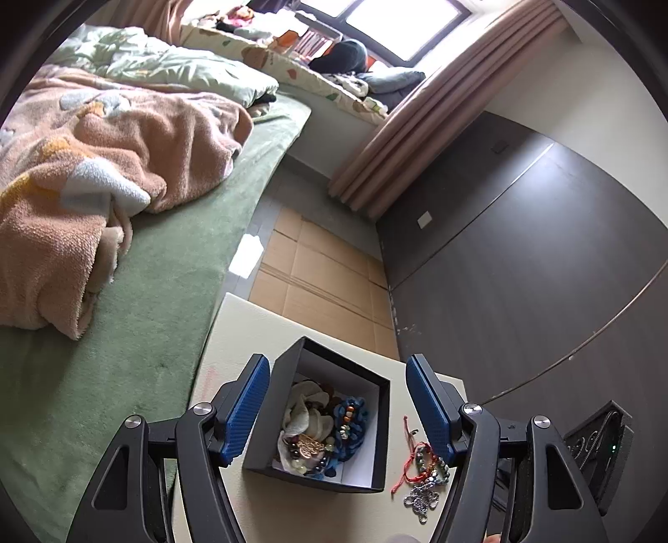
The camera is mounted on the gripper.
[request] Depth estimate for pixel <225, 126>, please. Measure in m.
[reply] 0.371 m
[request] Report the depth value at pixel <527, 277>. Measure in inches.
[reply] 27.4 in
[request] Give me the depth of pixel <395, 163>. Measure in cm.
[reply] 135.8 cm
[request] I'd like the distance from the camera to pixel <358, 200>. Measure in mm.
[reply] 1559 mm
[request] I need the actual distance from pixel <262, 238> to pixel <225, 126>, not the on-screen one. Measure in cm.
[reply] 66.9 cm
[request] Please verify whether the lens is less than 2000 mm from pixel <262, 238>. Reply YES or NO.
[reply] YES
